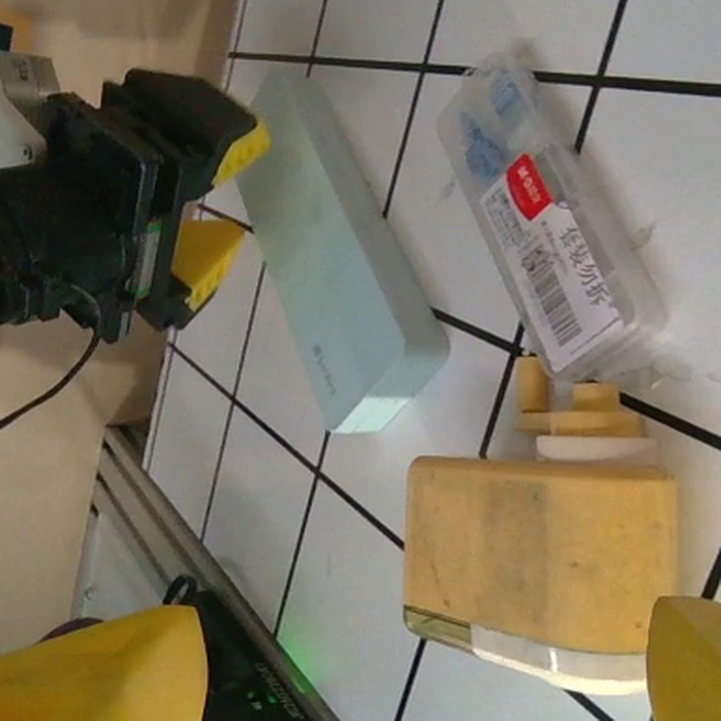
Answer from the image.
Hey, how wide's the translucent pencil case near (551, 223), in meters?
0.045
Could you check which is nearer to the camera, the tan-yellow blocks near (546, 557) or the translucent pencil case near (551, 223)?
tan-yellow blocks
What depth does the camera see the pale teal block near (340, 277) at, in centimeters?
32.7
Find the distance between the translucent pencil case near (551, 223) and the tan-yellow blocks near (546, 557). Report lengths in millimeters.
110
